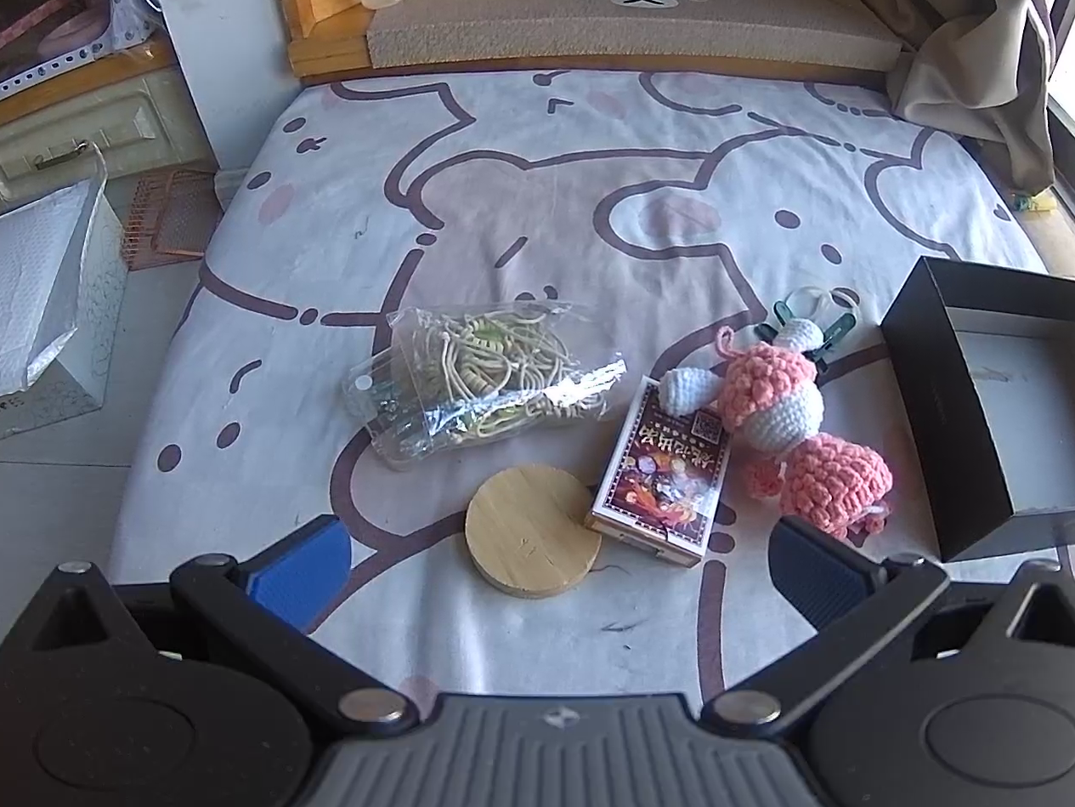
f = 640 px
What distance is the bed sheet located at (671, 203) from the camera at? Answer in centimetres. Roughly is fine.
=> Approx. 45 centimetres
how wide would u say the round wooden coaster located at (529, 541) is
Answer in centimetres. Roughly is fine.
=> Approx. 6 centimetres
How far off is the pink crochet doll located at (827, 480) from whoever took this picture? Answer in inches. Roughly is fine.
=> Approx. 11 inches
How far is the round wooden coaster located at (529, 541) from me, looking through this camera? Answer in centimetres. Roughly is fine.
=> Approx. 30 centimetres
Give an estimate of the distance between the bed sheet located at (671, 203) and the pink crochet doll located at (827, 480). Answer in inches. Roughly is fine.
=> Approx. 10 inches
